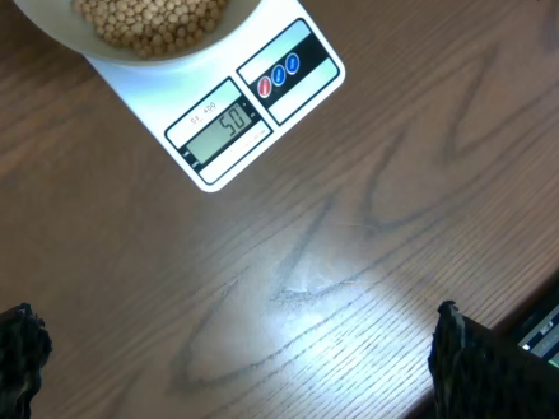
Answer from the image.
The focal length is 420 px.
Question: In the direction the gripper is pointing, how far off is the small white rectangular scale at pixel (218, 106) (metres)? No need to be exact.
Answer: About 0.24 m

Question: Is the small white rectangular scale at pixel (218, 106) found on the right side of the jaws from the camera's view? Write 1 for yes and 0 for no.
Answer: 0

